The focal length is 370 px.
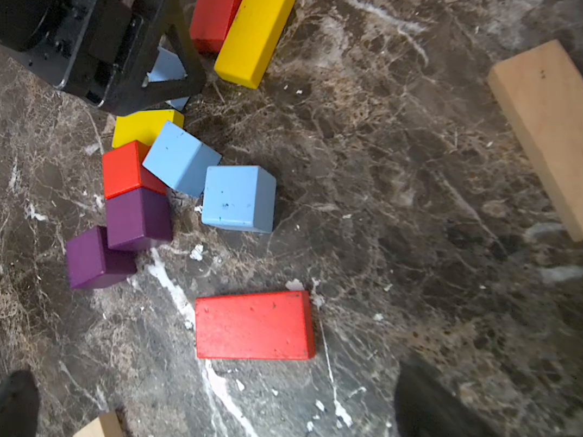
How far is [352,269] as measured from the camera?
0.197m

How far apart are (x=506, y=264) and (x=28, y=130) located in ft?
1.145

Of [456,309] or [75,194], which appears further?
[75,194]

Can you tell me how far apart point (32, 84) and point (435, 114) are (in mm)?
328

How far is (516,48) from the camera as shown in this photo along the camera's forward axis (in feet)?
0.628

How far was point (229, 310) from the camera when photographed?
0.195 m

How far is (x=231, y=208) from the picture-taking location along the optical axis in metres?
0.186

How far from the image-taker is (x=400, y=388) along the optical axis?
10.7 cm

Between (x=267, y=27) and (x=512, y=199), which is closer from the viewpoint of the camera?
(x=512, y=199)

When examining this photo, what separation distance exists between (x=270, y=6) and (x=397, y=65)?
81 millimetres

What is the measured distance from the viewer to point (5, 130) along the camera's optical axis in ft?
0.951

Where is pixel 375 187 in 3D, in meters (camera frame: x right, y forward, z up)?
(0.040, 0.199, 0.016)

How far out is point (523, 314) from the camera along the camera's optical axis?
0.178 meters

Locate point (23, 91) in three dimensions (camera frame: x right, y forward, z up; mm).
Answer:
(-250, 290, 111)

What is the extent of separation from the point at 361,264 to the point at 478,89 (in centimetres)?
9.6

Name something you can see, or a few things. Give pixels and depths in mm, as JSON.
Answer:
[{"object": "blue cube", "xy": [181, 164], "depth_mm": 197}, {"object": "yellow block", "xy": [148, 124], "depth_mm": 228}, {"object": "red cube", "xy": [127, 169], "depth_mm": 208}]

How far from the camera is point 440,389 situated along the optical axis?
95mm
